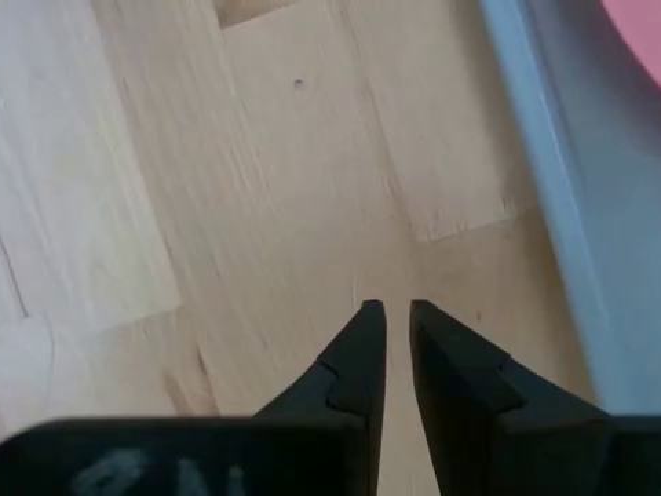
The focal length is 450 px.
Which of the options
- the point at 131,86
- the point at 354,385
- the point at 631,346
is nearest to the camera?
the point at 354,385

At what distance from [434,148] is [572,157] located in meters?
0.046

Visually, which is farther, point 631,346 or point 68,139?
point 68,139

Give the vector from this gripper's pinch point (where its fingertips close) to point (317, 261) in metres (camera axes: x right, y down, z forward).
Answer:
(-0.024, -0.013, 0.056)

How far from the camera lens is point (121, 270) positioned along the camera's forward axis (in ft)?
0.582

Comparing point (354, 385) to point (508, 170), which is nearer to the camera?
point (354, 385)

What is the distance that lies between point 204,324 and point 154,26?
0.114 metres

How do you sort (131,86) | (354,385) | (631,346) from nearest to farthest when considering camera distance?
1. (354,385)
2. (631,346)
3. (131,86)

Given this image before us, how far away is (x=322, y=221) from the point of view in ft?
0.534

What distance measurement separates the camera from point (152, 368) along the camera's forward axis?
178 millimetres

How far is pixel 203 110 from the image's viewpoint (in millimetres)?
169

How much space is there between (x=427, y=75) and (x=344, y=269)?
0.076 m

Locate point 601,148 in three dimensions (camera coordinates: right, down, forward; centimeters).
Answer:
(9.1, -3.4, 14.1)

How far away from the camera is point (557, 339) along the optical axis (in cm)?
15.1

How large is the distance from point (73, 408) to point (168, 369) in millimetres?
44

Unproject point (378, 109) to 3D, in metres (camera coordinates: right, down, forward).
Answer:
(0.017, -0.050, 0.158)

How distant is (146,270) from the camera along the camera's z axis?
6.91 inches

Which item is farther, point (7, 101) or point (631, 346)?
point (7, 101)

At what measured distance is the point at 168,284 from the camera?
0.572 feet

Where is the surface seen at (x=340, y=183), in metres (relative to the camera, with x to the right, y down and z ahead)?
(0.004, -0.023, 0.161)

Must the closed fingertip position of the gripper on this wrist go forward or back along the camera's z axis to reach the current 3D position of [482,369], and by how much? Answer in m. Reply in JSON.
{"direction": "back", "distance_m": 0.040}

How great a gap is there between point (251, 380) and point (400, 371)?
57 millimetres

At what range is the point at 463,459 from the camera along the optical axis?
71 mm

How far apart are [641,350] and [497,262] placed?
5.7cm

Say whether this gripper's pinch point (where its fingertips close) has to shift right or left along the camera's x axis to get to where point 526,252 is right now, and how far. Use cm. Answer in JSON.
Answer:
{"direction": "right", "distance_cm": 5.0}

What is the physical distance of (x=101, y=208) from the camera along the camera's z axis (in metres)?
0.177

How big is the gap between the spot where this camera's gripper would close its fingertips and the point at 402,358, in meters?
0.058
